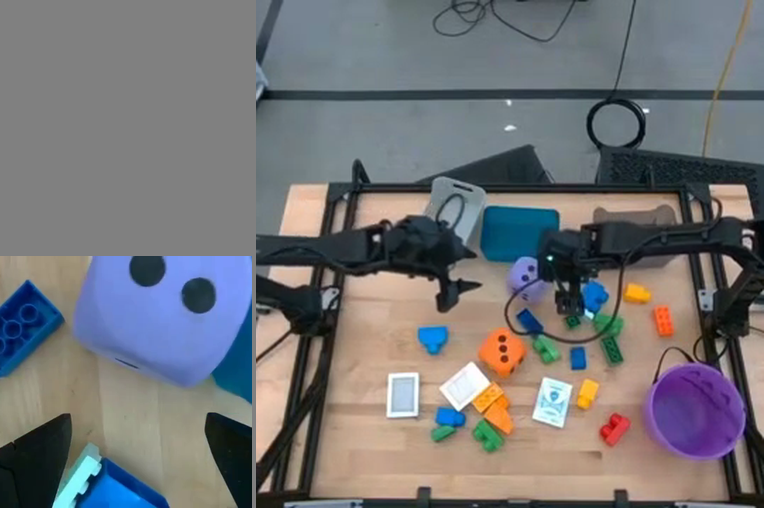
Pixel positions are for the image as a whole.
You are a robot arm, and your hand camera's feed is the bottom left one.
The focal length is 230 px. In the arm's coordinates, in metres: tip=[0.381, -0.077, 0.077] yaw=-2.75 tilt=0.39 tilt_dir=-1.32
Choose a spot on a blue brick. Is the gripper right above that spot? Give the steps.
Blue brick: pixel (122, 483)
Where the gripper would land: (123, 409)
Offset right in the image ≈ -0.004 m
Offset up in the image ≈ -0.048 m
Image right, in the arm's axes = (cos(yaw), sin(yaw)) = (cos(-2.75), sin(-2.75)) = (-0.924, -0.382)
Image up, in the arm's axes = (-sin(yaw), cos(yaw)) = (0.382, -0.924)
Move = offset right × image right + offset up × image up = -0.004 × (-0.924, -0.382) + (-0.048) × (0.382, -0.924) = (-0.015, 0.046) m
Target = tip + move = (0.381, -0.077) + (-0.015, 0.046) = (0.366, -0.031) m
Length of the move = √((-0.015)² + 0.046²) = 0.048 m
Lined up (within 0.02 m)? 0.048 ≥ 0.02, so no
